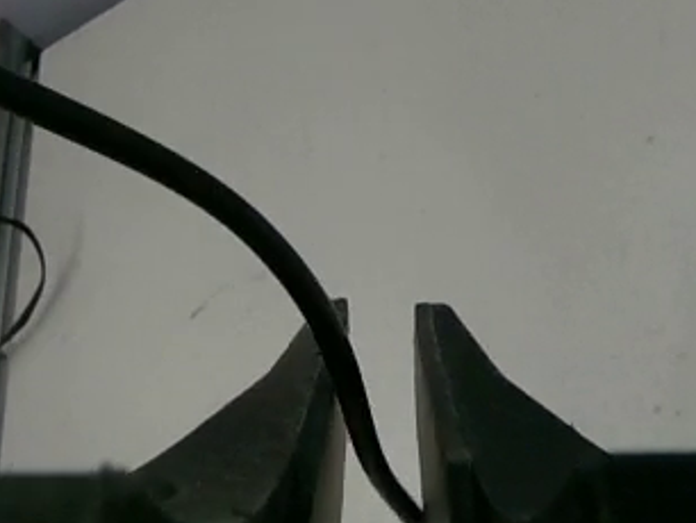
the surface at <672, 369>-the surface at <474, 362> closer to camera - the surface at <474, 362>
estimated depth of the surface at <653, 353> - 290 mm
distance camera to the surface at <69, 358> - 436 mm
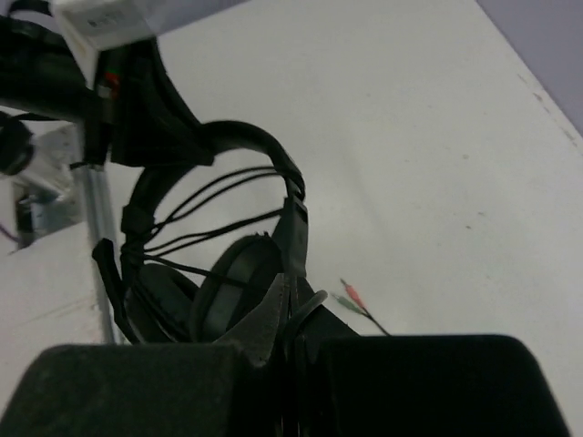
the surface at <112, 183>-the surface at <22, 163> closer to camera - the surface at <22, 163>
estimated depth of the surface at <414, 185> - 516 mm
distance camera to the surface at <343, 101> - 579 mm
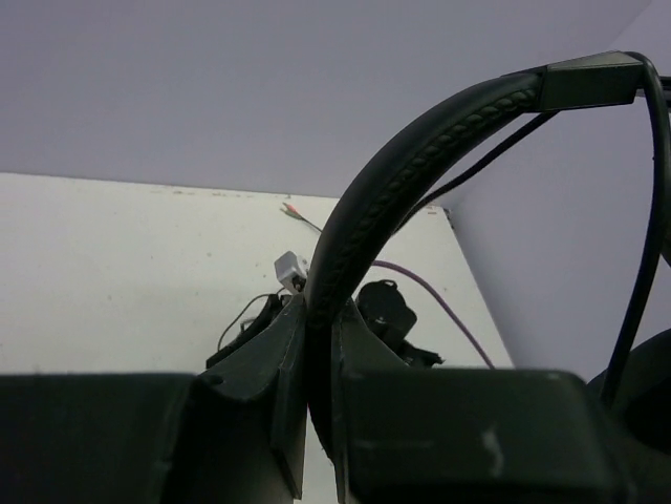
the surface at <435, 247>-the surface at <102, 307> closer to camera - the surface at <102, 307>
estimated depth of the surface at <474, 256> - 1048 mm
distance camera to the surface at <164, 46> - 576 mm
